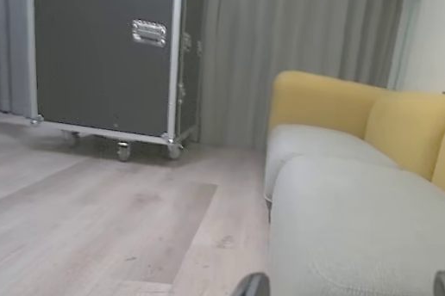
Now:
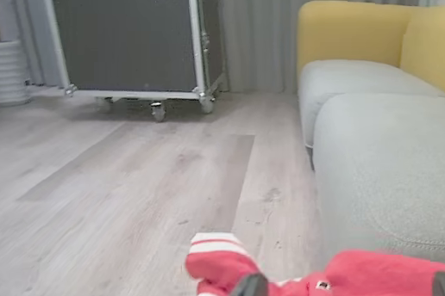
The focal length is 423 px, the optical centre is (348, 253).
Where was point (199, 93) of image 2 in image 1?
[168, 139]
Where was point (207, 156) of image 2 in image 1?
[166, 199]
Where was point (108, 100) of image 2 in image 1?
[74, 134]
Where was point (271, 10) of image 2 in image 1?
[249, 74]
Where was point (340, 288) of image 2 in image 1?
out of view
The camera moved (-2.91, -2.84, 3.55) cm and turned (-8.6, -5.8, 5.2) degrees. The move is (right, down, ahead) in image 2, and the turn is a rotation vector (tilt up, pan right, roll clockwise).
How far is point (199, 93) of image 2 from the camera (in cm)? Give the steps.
In image 1: (168, 139)
Lens distortion: small
Without the rotation = (168, 139) rotated by (8.6, 5.8, -5.2) degrees = (197, 89)
Disparity in y = 89 - 93 = -4 px, too small to triangulate
Estimated depth: about 225.2 cm
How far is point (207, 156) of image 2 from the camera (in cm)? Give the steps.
In image 1: (166, 199)
Lens distortion: small
Without the rotation = (166, 199) rotated by (8.6, 5.8, -5.2) degrees = (204, 151)
Disparity in y = 151 - 156 = -5 px, too small to triangulate
Estimated depth: about 183.3 cm
